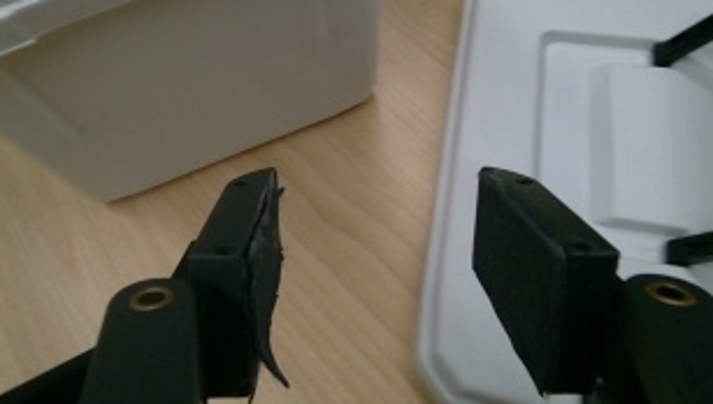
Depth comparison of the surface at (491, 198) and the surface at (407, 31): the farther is the surface at (407, 31).
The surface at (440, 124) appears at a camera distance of 0.254 meters.
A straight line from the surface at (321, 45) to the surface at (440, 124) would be 0.081 meters long.
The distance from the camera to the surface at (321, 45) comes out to 0.201 meters.
